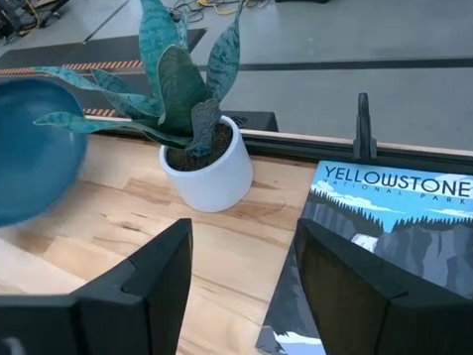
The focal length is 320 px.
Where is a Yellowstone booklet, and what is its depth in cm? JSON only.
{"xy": [405, 211], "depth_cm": 32.0}
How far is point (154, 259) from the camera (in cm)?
7.6
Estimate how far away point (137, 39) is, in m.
3.24
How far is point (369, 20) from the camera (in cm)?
211.4
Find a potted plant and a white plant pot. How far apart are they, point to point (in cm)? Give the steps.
Potted plant: pixel (204, 160), depth ≈ 35.7 cm
White plant pot: pixel (213, 186), depth ≈ 36.5 cm
Difference in the image plane ≈ 3.1 cm
Depth difference = 36.5 - 35.7 = 0.8 cm
Straight-line distance = √(difference in the image plane² + depth difference²) = √(3.1² + 0.8²) = 3.2 cm
